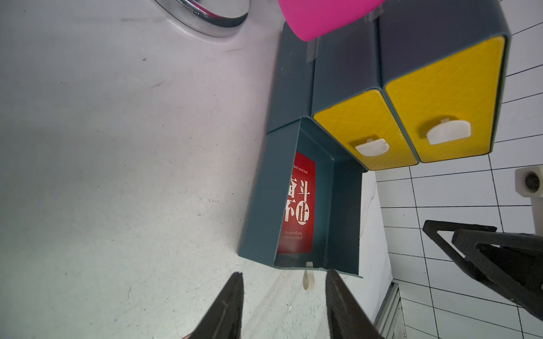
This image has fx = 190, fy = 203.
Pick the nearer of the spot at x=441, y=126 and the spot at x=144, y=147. The spot at x=144, y=147
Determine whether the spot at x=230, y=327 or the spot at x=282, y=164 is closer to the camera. The spot at x=230, y=327
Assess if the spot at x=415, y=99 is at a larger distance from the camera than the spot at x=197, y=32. No
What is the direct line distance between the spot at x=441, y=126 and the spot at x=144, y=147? About 28 centimetres
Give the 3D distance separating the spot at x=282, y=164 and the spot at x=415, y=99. About 14 centimetres
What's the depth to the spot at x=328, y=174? About 36 centimetres
